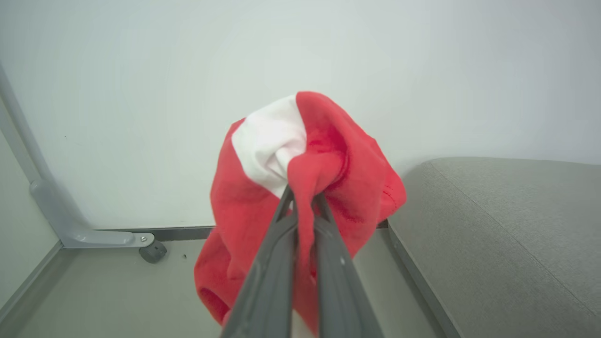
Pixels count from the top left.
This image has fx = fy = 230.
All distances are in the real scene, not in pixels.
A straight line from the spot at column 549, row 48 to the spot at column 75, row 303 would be 131.7 centimeters long.
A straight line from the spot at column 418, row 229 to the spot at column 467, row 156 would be 32.6 centimeters long.
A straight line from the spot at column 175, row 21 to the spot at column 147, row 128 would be 22.6 centimeters long.
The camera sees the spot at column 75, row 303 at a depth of 47.9 centimeters.
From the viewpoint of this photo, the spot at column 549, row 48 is 56.1 centimeters away.
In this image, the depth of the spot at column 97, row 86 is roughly 44.1 centimeters.
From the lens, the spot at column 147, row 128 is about 50.0 centimeters away.
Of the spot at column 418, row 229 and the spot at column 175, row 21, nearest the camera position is the spot at column 175, row 21.
